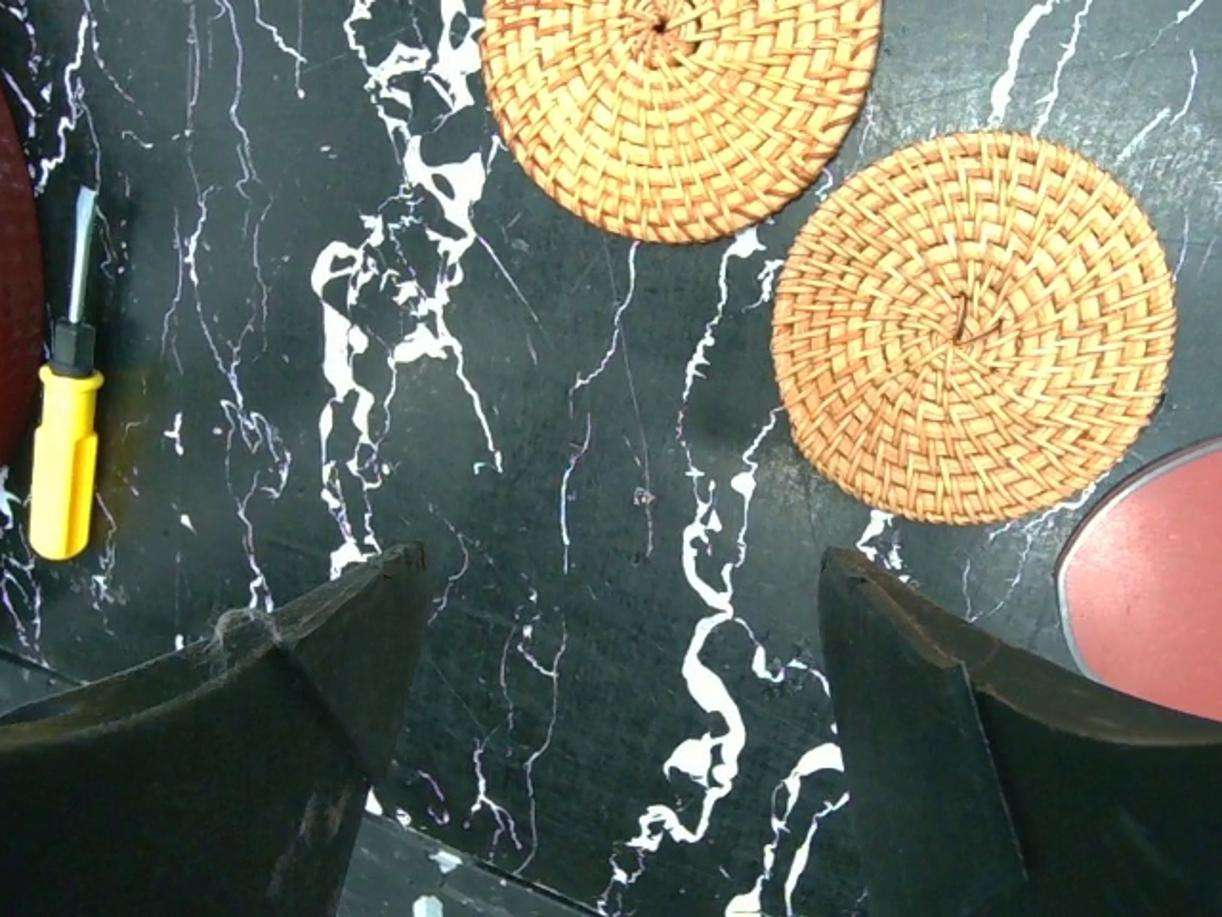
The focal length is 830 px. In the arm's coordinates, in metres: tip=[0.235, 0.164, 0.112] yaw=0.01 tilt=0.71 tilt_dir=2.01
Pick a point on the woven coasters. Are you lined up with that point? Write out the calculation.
Woven coasters: pixel (978, 325)
Where the gripper would land if lowered vertically: (744, 451)
Error right in the picture ≈ 0.061 m
Error up in the picture ≈ 0.038 m
Picture right, in the arm's axes = (cos(yaw), sin(yaw)) = (cos(0.01), sin(0.01)) = (1.000, 0.010)
Picture up, in the arm's axes = (-sin(yaw), cos(yaw)) = (-0.010, 1.000)
Move = error right · picture right + error up · picture up = 0.061 · (1.000, 0.010) + 0.038 · (-0.010, 1.000) = (0.061, 0.039) m
New position = tip + move = (0.235, 0.164) + (0.061, 0.039) = (0.296, 0.203) m
Distance to move = √(0.061² + 0.039²) = 0.072 m
Lined up (within 0.02 m)? 0.072 ≥ 0.02, so no
